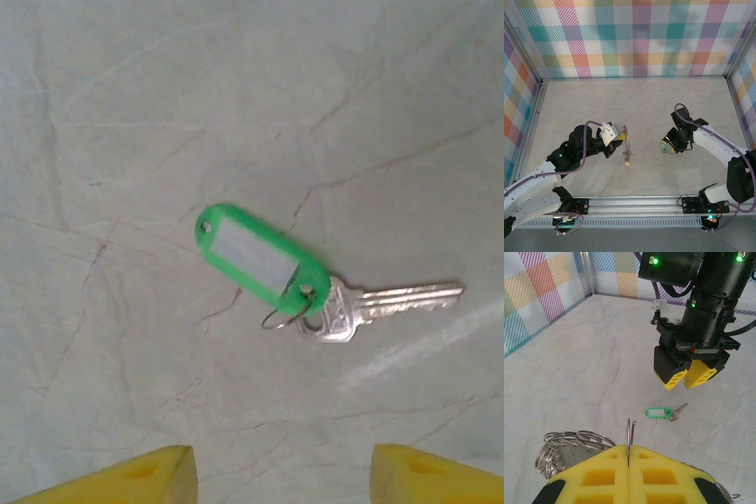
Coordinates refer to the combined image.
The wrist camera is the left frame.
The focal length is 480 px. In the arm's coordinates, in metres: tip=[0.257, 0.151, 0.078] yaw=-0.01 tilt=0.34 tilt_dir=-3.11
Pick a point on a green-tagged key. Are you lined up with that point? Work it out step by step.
Green-tagged key: at (262, 257)
Where the gripper would land: (352, 306)
Gap right in the picture ≈ -0.029 m
Gap up in the picture ≈ 0.015 m
Picture right, in the arm's axes = (cos(yaw), sin(yaw)) = (cos(-0.01), sin(-0.01)) = (1.000, -0.010)
Picture up, in the arm's axes = (-sin(yaw), cos(yaw)) = (0.010, 1.000)
Move = gap right · picture right + gap up · picture up = -0.029 · (1.000, -0.010) + 0.015 · (0.010, 1.000) = (-0.029, 0.015) m
Goal = tip + move = (0.257, 0.151) + (-0.029, 0.015) = (0.228, 0.166) m
Distance to move = √((-0.029)² + 0.015²) = 0.033 m
Lined up (within 0.02 m)? 0.033 ≥ 0.02, so no
